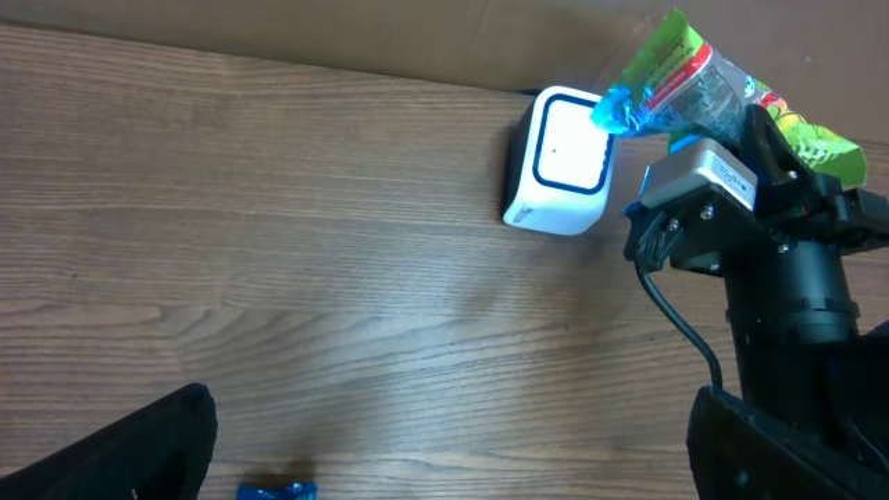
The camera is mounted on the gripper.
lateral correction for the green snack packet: Right by 5.9 in.
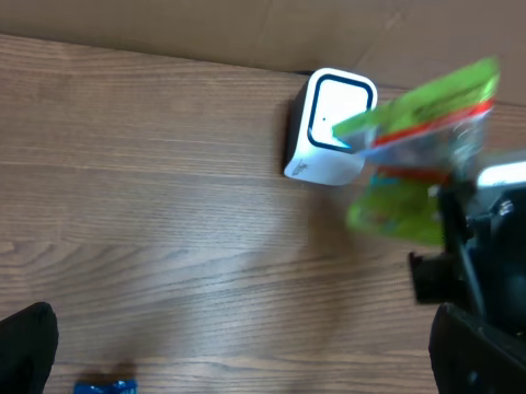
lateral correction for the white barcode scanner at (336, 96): Right by 4.5 in.
